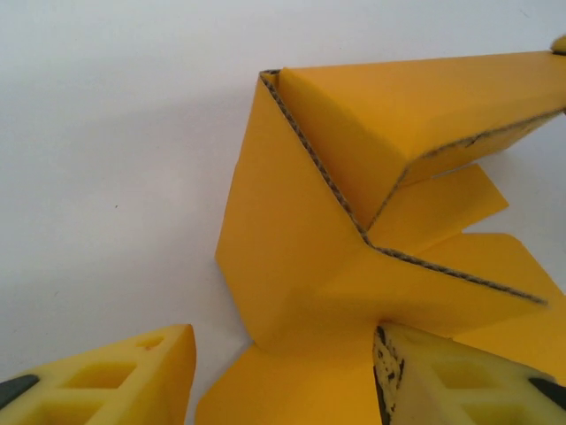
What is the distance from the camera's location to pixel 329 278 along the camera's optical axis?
79 millimetres

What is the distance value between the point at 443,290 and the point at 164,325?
0.111m

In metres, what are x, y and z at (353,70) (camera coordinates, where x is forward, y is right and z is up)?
(0.088, 0.019, 0.036)

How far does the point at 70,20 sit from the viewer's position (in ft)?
0.667

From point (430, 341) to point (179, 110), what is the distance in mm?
172

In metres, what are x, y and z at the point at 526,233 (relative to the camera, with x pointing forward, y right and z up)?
(0.223, 0.160, -0.013)

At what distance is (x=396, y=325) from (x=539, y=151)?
0.852ft

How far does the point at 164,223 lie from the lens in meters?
0.163

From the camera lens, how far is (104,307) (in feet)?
0.459

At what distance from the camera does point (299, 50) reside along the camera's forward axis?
24.7cm

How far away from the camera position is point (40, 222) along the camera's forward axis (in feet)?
0.486

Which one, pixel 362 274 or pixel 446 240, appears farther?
pixel 446 240

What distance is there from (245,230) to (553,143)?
0.955 feet

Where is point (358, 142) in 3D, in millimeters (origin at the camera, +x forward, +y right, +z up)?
(70, 16, 14)

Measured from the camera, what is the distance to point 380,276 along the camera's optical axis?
0.240 feet

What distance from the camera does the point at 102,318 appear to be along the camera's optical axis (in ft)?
0.452

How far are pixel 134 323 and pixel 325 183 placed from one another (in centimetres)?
10.9

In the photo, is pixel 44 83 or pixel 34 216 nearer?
pixel 34 216

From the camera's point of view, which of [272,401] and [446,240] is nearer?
[272,401]

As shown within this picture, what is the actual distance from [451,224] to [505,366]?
14.5 centimetres

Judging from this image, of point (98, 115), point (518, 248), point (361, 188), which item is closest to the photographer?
point (361, 188)

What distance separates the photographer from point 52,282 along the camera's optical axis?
0.139m

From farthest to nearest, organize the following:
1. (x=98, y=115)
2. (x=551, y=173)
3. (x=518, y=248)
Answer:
1. (x=551, y=173)
2. (x=518, y=248)
3. (x=98, y=115)
